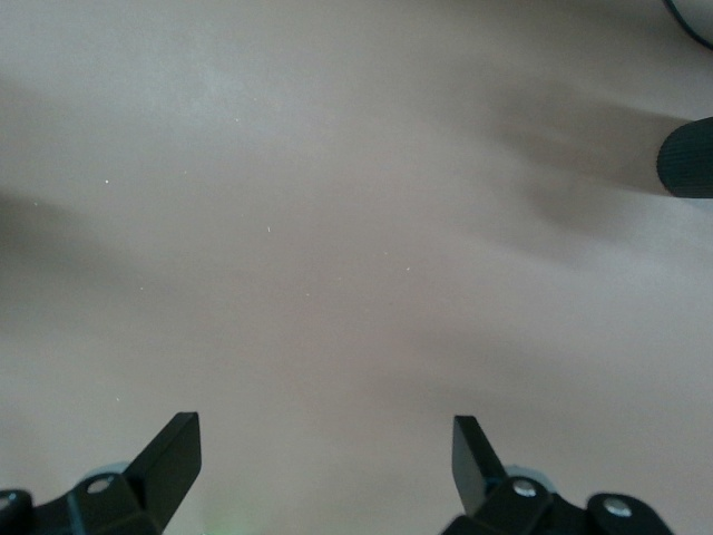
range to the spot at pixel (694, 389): 0.596 metres.
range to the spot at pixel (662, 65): 0.522 metres.
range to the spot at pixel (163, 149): 0.550 metres.
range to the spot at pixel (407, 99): 0.535 metres.
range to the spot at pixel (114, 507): 0.100 metres.
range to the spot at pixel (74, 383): 0.609 metres.
